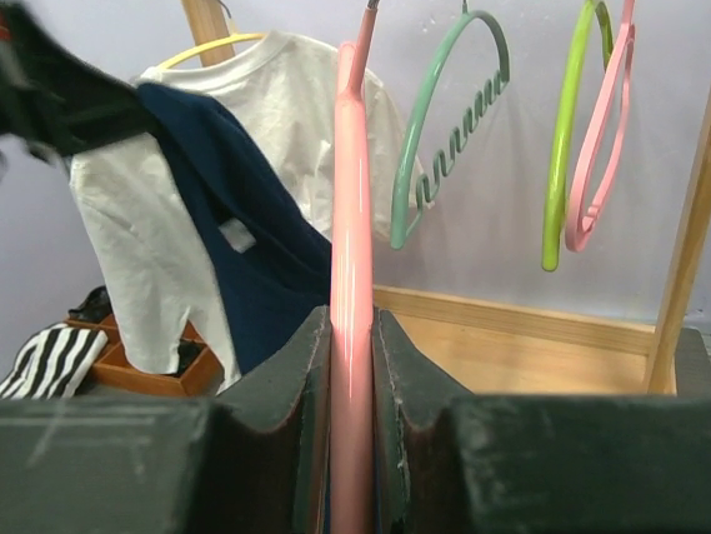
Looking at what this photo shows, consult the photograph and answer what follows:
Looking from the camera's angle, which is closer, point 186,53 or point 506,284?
point 186,53

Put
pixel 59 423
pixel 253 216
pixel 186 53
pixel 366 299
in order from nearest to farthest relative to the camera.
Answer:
pixel 59 423, pixel 366 299, pixel 253 216, pixel 186 53

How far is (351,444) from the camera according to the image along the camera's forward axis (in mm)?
107

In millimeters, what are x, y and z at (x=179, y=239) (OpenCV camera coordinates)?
(-214, -33, 594)

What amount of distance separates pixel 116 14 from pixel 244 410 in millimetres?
931

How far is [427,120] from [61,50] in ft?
1.727

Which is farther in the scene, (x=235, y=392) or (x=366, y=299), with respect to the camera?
(x=366, y=299)

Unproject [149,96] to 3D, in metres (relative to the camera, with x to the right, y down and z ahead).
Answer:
(-0.150, -0.124, 0.354)

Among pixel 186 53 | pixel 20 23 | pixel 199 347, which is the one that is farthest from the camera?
pixel 199 347

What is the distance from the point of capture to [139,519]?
0.098 feet

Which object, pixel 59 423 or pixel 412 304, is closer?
pixel 59 423

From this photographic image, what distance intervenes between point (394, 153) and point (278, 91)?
192mm

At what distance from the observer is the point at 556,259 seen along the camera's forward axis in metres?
0.313

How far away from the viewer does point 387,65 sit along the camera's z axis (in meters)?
0.713

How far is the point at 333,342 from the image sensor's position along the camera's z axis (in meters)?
0.124

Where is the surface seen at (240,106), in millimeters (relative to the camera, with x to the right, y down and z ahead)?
(-134, -186, 568)

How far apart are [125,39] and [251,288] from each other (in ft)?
2.223

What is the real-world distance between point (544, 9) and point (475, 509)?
710 mm

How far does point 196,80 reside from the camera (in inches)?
21.05

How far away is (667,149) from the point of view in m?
0.651

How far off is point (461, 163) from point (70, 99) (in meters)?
0.560

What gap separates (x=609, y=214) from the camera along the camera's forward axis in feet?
2.382

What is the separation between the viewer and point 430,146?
2.493ft
